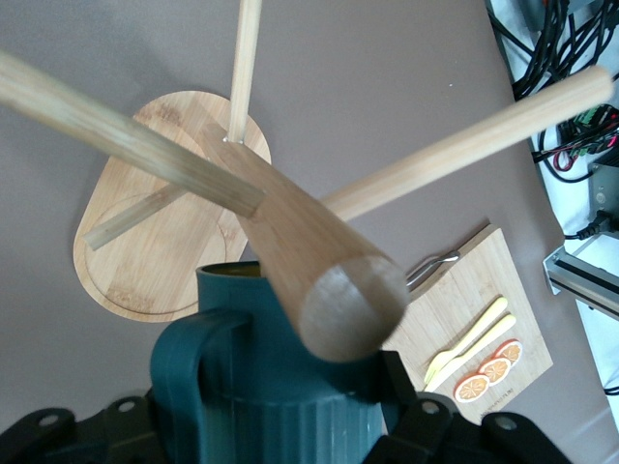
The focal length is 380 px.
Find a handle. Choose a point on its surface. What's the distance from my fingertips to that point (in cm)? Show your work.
Where the fingertips would meet: pixel (288, 377), depth ≈ 16.4 cm
Handle: pixel (499, 304), depth ≈ 50.8 cm
Ahead = object depth - fingertip depth = 50.8 - 16.4 = 34.4 cm
Right of the fingertips ≈ 26.5 cm
Down from the fingertips ≈ 3.2 cm
Distance = √(ahead² + right² + down²) = √(34.4² + 26.5² + 3.2²) = 43.5 cm
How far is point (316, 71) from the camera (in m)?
0.337
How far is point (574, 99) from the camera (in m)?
0.094
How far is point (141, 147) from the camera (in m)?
0.085
